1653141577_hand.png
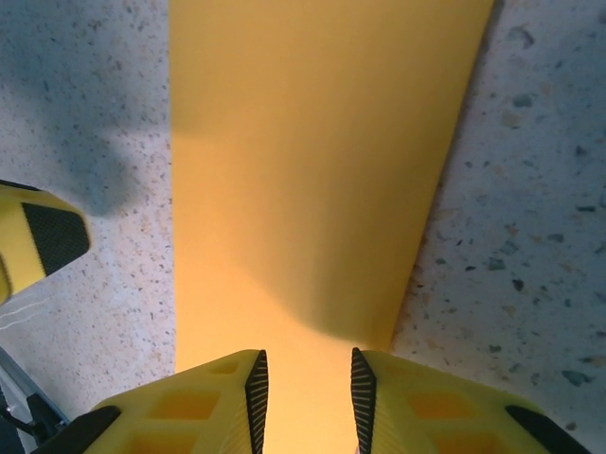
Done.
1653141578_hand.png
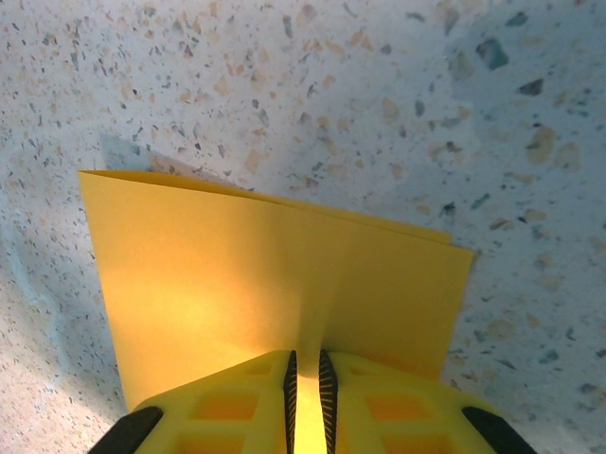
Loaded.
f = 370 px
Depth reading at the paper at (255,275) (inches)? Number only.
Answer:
3
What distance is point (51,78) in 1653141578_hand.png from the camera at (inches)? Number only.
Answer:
4
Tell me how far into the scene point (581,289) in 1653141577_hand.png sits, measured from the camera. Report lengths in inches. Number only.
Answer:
3
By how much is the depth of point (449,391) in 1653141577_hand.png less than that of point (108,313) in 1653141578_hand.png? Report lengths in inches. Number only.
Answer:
2
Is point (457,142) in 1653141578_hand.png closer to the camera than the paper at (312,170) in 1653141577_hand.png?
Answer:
Yes.
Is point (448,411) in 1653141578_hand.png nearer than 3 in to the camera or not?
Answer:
Yes.
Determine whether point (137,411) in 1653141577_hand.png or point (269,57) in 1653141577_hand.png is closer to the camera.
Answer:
point (137,411) in 1653141577_hand.png
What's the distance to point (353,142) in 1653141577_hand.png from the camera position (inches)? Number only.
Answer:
3
